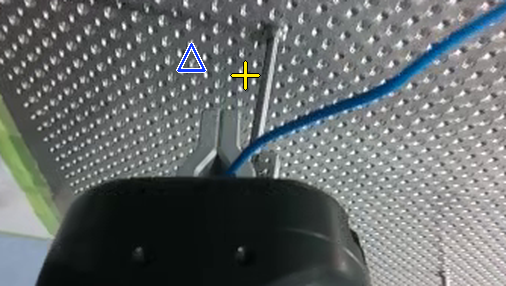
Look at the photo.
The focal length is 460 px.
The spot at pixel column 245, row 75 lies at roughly 370 millimetres from the camera.
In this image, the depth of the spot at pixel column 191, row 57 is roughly 362 millimetres.
